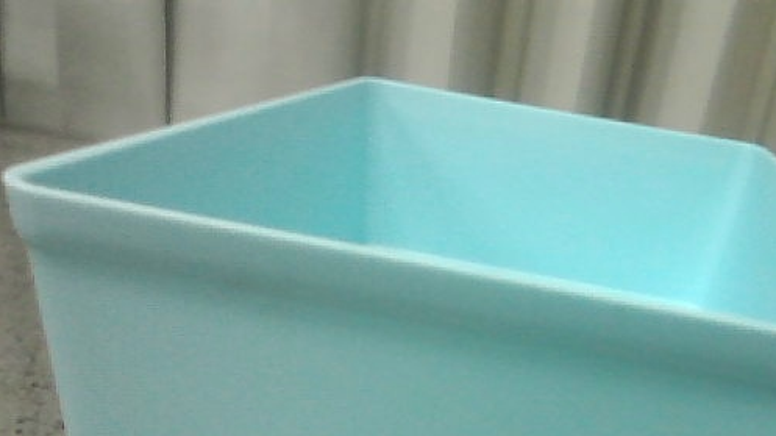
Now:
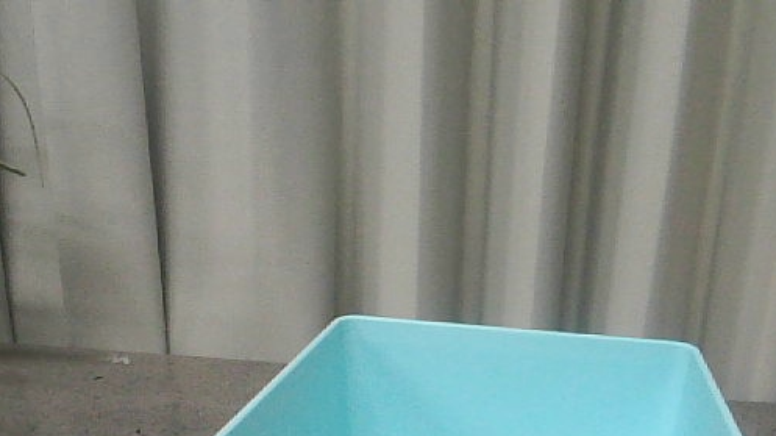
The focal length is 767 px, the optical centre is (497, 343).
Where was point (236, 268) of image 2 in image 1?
[249, 52]
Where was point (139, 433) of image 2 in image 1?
hidden
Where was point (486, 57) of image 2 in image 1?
out of view
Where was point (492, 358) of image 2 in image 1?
[533, 146]
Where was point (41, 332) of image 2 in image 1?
[31, 109]
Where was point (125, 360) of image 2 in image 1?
hidden
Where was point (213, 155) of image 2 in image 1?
out of view
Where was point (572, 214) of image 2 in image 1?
[626, 32]
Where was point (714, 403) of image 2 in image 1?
out of view
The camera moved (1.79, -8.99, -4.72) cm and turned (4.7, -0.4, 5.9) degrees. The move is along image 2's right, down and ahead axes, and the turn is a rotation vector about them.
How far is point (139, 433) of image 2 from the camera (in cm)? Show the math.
Match in image 1: hidden, so can't triangulate
Depth by eye ≈ 55.1 cm
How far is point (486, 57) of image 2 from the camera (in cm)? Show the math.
Match in image 1: out of view, so can't triangulate
Depth by eye ≈ 64.9 cm
